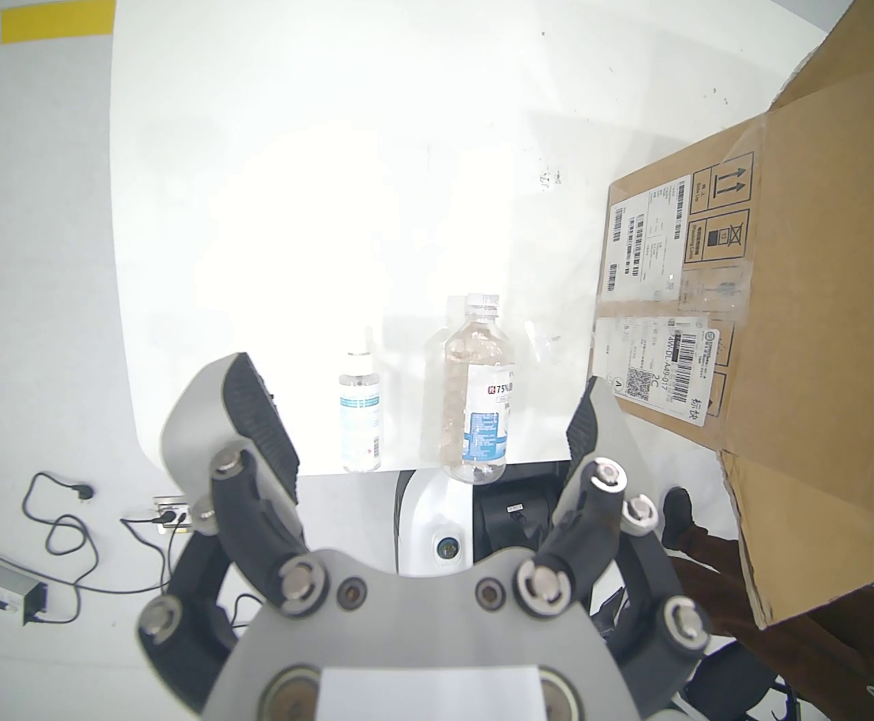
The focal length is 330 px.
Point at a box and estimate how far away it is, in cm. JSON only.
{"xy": [735, 314], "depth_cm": 21.6}
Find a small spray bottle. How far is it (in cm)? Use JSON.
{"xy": [359, 384], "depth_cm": 30.1}
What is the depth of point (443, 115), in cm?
30.1
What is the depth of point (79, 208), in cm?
73.7
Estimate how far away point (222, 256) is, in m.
0.291
